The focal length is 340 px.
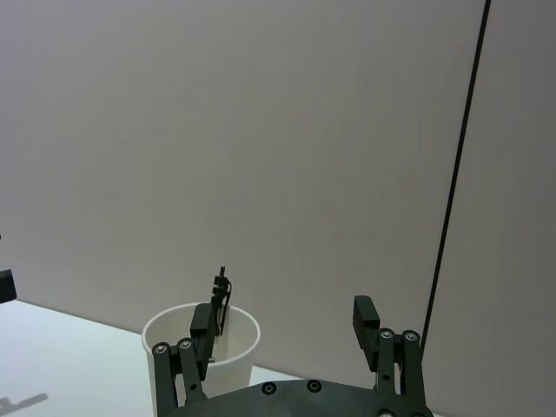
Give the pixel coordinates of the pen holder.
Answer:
[230,358]

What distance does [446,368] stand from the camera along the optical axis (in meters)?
0.336

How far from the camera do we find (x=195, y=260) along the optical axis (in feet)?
1.293

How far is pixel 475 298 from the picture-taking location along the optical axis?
1.028 ft

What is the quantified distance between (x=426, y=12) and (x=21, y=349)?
532 millimetres

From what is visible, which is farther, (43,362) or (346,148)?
(43,362)

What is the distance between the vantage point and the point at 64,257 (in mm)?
450

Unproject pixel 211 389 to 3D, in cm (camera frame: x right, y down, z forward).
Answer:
(-4.3, 12.0, 22.6)

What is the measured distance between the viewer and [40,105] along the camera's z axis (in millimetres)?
408

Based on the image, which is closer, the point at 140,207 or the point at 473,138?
the point at 473,138

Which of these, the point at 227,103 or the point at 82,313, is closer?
the point at 227,103

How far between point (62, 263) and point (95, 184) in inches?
5.13

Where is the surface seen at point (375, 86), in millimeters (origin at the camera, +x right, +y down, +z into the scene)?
(87, -107, 298)

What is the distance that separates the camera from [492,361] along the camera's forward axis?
1.055 feet

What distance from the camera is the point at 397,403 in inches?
3.70

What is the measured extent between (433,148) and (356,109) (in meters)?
0.075

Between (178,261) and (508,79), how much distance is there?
365mm

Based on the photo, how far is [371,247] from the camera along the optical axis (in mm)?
332
